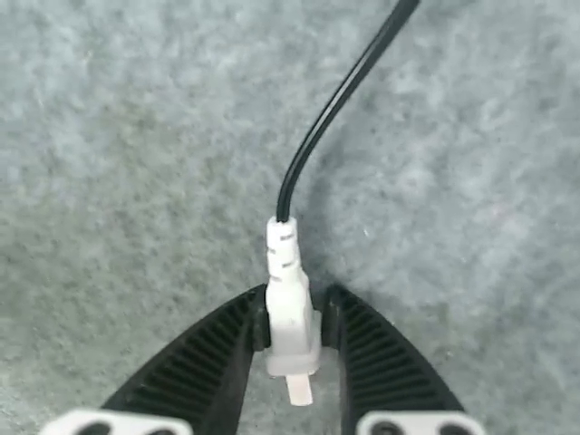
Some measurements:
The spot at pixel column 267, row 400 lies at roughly 5.7 inches from the camera.
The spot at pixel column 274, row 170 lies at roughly 4.2 inches from the camera.
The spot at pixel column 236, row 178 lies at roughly 4.3 inches from the camera.
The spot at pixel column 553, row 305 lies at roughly 4.7 inches from the camera.
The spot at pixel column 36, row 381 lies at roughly 6.0 inches from the camera.
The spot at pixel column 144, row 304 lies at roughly 5.2 inches from the camera.
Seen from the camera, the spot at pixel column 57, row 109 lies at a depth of 4.2 inches.
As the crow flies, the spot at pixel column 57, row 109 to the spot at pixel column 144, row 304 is 2.5 inches.
